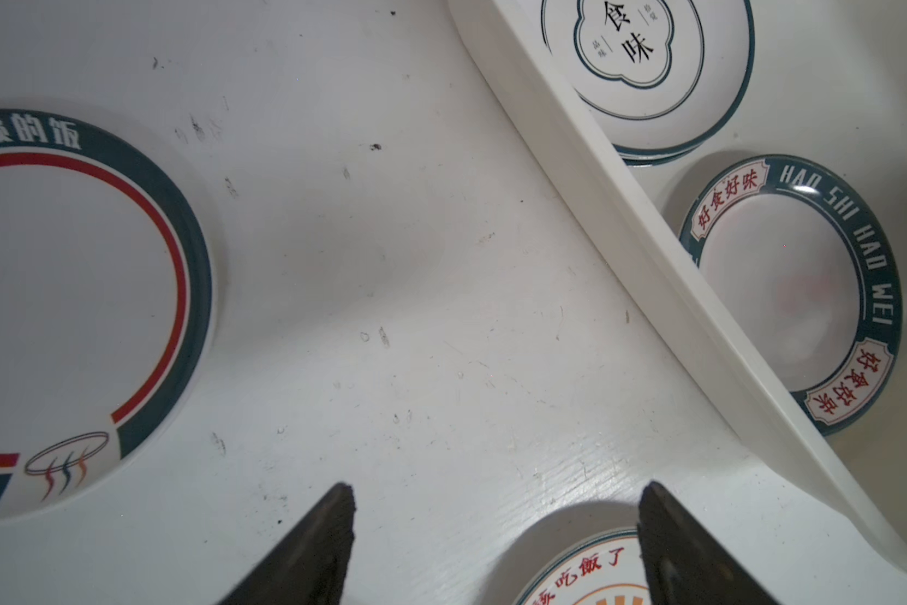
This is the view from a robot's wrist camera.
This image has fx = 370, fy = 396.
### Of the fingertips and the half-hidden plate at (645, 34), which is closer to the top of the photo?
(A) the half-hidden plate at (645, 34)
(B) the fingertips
A

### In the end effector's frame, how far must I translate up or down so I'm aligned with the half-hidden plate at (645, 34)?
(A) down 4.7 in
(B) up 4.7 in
B

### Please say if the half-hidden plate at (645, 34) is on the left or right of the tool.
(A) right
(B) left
A

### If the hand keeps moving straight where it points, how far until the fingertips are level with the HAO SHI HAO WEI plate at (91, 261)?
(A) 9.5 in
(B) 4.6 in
B

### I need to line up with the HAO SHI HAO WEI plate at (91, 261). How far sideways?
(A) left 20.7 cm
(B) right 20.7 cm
A

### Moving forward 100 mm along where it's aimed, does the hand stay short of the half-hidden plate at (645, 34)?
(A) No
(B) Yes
B

